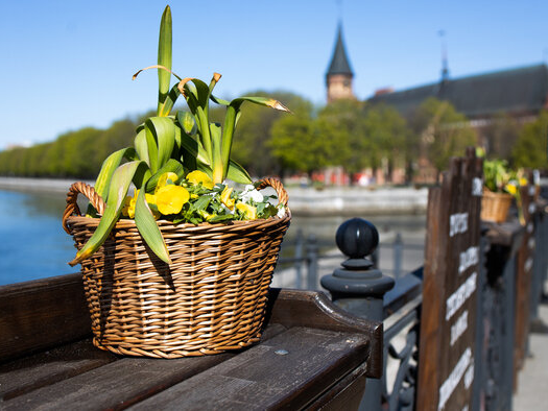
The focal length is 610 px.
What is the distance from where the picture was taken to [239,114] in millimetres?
1476

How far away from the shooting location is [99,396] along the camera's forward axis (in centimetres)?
98

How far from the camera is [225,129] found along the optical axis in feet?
4.59

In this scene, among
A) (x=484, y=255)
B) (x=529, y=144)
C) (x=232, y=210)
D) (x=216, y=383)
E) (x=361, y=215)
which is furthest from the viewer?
(x=529, y=144)

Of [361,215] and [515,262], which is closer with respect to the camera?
[515,262]

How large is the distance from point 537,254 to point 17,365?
23.6 ft

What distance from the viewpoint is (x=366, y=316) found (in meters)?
1.78

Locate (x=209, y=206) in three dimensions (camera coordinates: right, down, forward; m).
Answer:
(-0.13, 0.00, 1.20)

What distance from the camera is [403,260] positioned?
489 inches

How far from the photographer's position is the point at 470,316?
2.64 meters

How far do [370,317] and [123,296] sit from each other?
836mm

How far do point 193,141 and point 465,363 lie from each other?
68.1 inches

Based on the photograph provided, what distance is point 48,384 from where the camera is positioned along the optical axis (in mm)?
1069

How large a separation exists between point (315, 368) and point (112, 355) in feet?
1.42

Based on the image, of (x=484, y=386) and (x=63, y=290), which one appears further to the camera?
(x=484, y=386)

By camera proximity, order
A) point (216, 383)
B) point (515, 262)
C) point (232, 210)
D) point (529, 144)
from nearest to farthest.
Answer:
point (216, 383)
point (232, 210)
point (515, 262)
point (529, 144)

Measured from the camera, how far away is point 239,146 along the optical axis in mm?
54484

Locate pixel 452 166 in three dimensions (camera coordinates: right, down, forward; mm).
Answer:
(673, -148, 2321)

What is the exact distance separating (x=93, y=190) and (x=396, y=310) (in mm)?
1310

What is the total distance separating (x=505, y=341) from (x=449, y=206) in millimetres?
2397

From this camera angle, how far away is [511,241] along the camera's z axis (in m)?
3.65

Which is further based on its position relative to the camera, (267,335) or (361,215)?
(361,215)

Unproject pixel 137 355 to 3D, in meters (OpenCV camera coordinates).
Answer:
(-0.27, 0.30, 1.22)
